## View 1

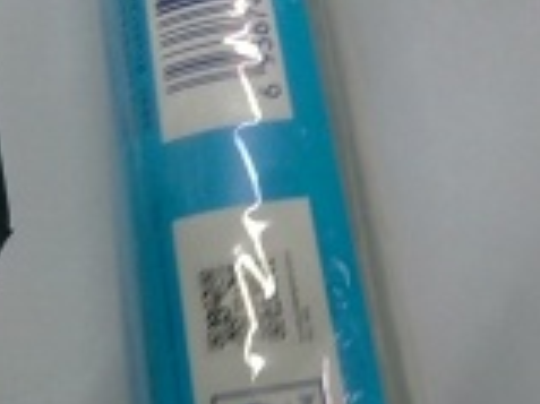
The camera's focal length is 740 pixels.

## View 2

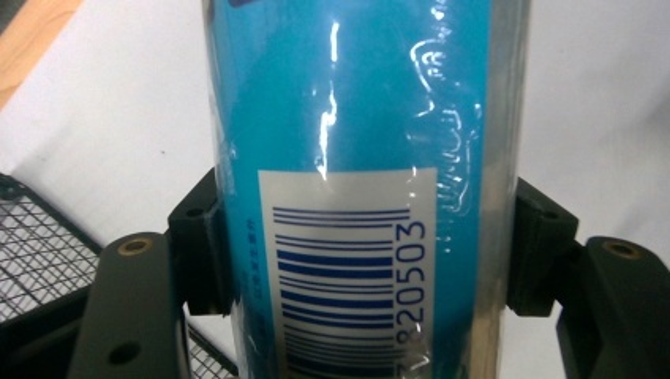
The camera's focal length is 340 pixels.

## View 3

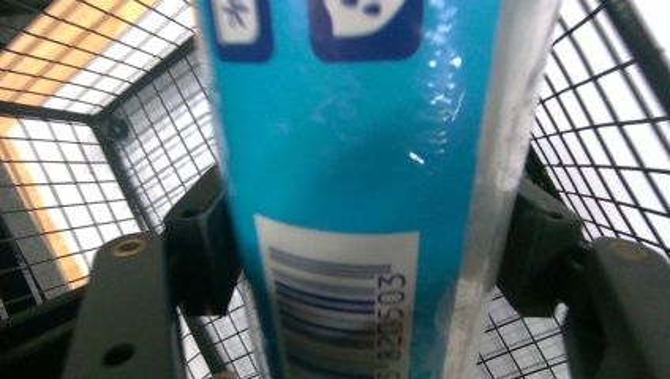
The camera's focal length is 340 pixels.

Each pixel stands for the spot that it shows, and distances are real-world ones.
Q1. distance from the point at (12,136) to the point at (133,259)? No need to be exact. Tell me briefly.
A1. ~199 millimetres

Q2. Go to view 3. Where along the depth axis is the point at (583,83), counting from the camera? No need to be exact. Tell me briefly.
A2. 146 millimetres.

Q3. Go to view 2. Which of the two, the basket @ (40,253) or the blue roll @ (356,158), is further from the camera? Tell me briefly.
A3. Probably the basket.

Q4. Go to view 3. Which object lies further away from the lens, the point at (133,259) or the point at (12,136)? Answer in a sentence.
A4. That's the point at (12,136).

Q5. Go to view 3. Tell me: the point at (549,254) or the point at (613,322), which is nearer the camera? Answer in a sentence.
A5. It's the point at (613,322).

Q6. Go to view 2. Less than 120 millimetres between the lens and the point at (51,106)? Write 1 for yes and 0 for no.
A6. 0

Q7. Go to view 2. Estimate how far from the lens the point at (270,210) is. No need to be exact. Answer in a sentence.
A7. The camera is 64 millimetres from the point at (270,210).

